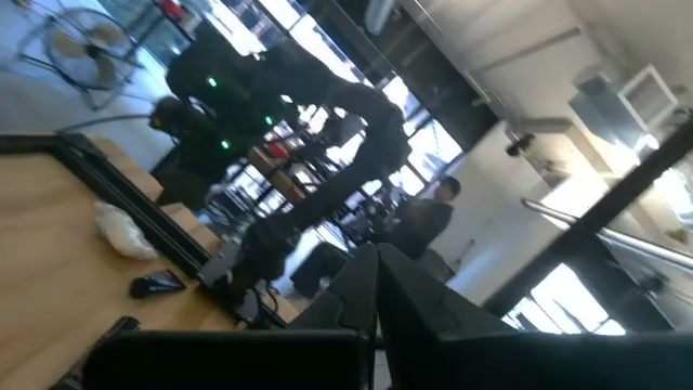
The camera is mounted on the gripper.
- From where the camera stands, is point (x=231, y=294) or point (x=578, y=18) closer? Tell me briefly.
- Point (x=231, y=294), I think.
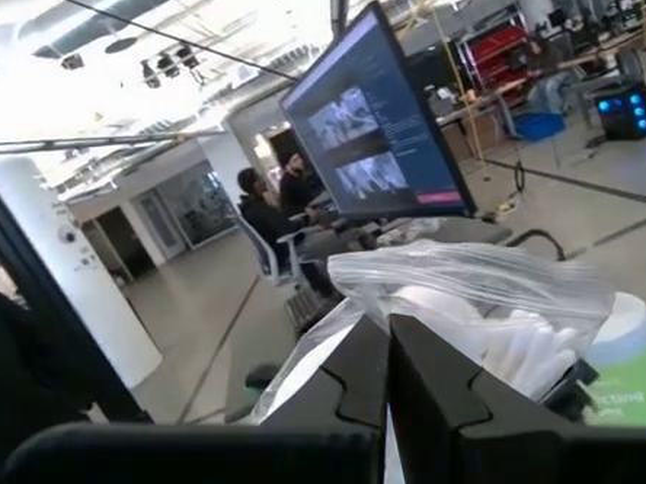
- From where the camera stands, is point (x=587, y=150) or point (x=147, y=271) closer? Tell me briefly.
- Point (x=587, y=150), I think.
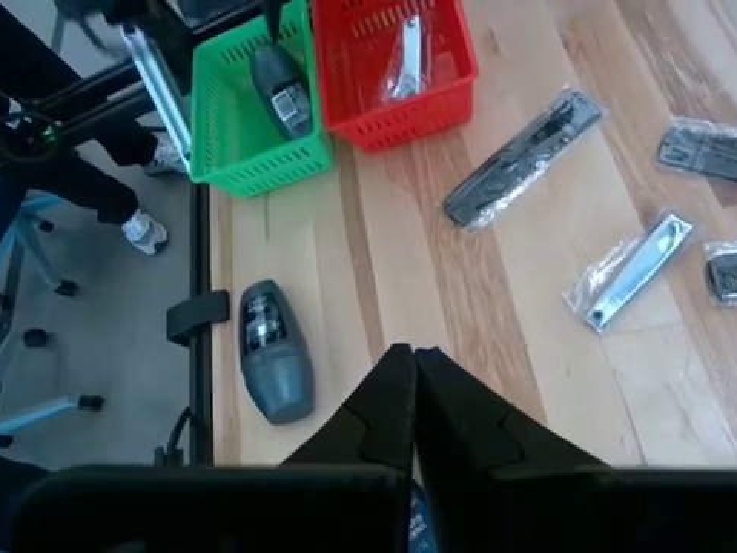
- From where the camera stands, is point (x=384, y=300) or point (x=631, y=261) closer? Tell me briefly.
- Point (x=631, y=261), I think.
